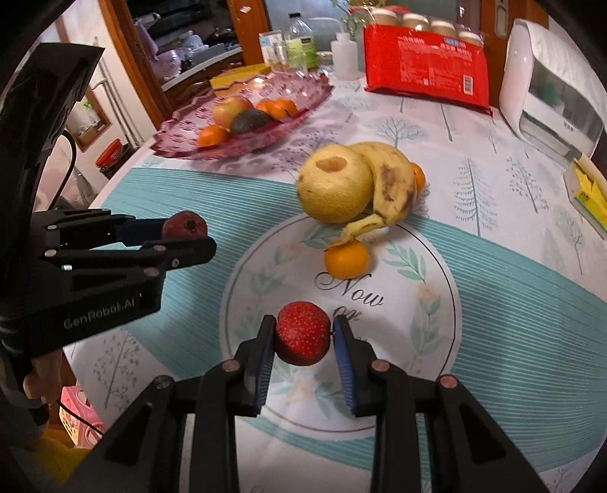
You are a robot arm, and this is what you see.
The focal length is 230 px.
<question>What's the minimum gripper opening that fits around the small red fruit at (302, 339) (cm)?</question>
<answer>About 2.7 centimetres</answer>
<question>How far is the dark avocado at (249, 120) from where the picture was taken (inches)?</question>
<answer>About 9.9 inches</answer>
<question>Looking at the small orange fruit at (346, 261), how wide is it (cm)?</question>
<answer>About 3.4 centimetres</answer>
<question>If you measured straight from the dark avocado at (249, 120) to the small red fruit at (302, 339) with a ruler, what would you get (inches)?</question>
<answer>About 10.6 inches</answer>
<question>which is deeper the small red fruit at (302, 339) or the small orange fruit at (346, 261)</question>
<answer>The small orange fruit</answer>
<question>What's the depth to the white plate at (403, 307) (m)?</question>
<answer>About 0.170 metres</answer>
